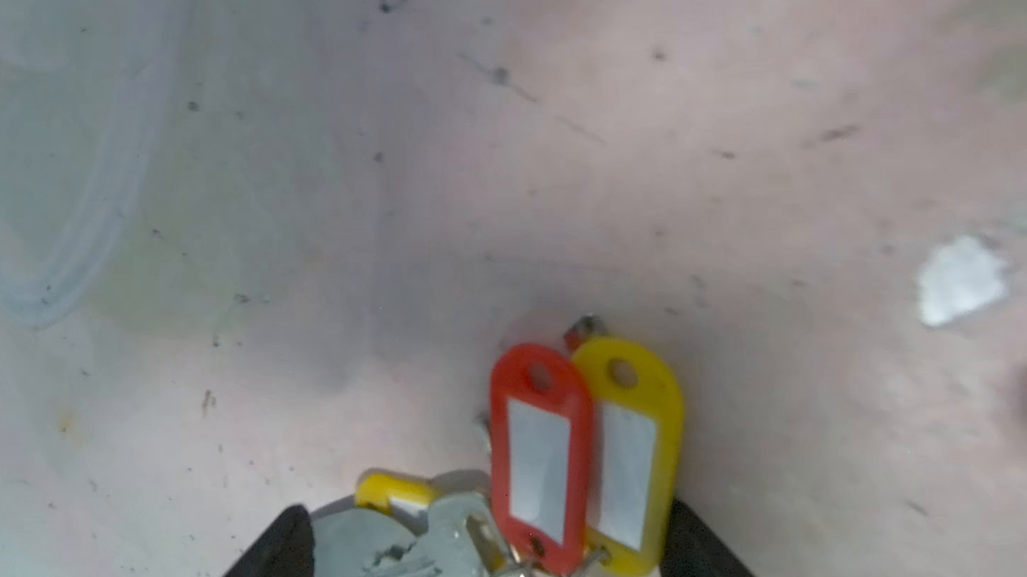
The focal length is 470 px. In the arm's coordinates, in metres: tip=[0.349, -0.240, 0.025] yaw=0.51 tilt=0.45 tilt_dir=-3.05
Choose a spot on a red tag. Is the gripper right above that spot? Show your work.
Red tag: pixel (537, 392)
Spot straight below the gripper: (490, 494)
Offset right in the image ≈ 0.009 m
Offset up in the image ≈ 0.026 m
Image right, in the arm's axes = (cos(yaw), sin(yaw)) = (cos(0.51), sin(0.51)) = (0.873, 0.488)
Image up, in the arm's axes = (-sin(yaw), cos(yaw)) = (-0.488, 0.873)
Move = offset right × image right + offset up × image up = 0.009 × (0.873, 0.488) + 0.026 × (-0.488, 0.873) = (-0.005, 0.027) m
Goal = tip + move = (0.349, -0.240) + (-0.005, 0.027) = (0.344, -0.213) m
Length of the move = √((-0.005)² + 0.027²) = 0.027 m
Lined up (within 0.02 m)? 0.027 ≥ 0.02, so no
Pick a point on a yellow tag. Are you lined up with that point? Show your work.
Yellow tag: pixel (631, 382)
Spot straight below the gripper: (490, 494)
Offset right in the image ≈ 0.026 m
Offset up in the image ≈ 0.029 m
Image right, in the arm's axes = (cos(yaw), sin(yaw)) = (cos(0.51), sin(0.51)) = (0.873, 0.488)
Image up, in the arm's axes = (-sin(yaw), cos(yaw)) = (-0.488, 0.873)
Move = offset right × image right + offset up × image up = 0.026 × (0.873, 0.488) + 0.029 × (-0.488, 0.873) = (0.009, 0.038) m
Goal = tip + move = (0.349, -0.240) + (0.009, 0.038) = (0.358, -0.202) m
Length of the move = √(0.009² + 0.038²) = 0.039 m
Lined up (within 0.02 m)? 0.039 ≥ 0.02, so no
